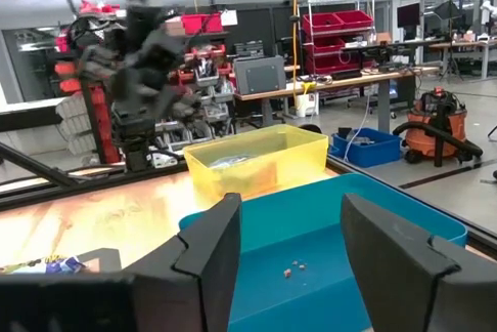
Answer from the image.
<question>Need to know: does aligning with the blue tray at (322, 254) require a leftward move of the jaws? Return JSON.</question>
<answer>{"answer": false}</answer>
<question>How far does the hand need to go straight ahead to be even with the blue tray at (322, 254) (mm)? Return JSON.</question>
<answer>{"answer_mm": 238}</answer>
